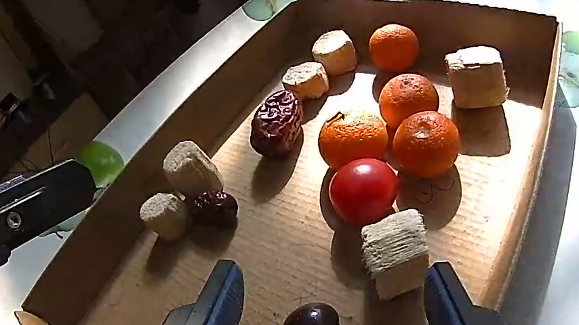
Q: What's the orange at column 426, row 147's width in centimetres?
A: 3.1 centimeters.
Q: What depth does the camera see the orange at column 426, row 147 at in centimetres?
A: 19.1 centimeters.
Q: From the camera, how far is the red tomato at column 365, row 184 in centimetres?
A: 18.3 centimeters.
